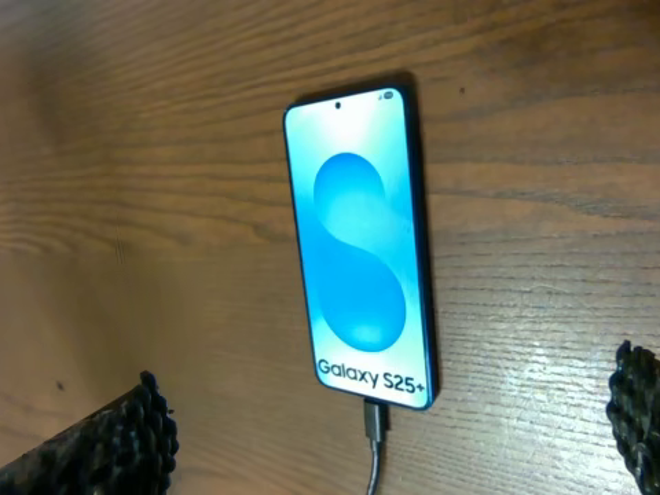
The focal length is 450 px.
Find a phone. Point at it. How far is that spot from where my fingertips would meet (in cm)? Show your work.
Where the fingertips would meet: at (374, 409), depth ≈ 9.5 cm
Phone: at (349, 131), depth ≈ 21.2 cm
Forward = object depth - fingertip depth = 21.2 - 9.5 = 11.7 cm
Right of the fingertips ≈ -1.2 cm
Down from the fingertips ≈ -8.9 cm
Total distance = √(forward² + right² + down²) = √(11.7² + (-1.2)² + (-8.9)²) = 14.7 cm
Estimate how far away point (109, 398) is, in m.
0.42
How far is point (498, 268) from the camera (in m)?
0.20
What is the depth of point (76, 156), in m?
0.37
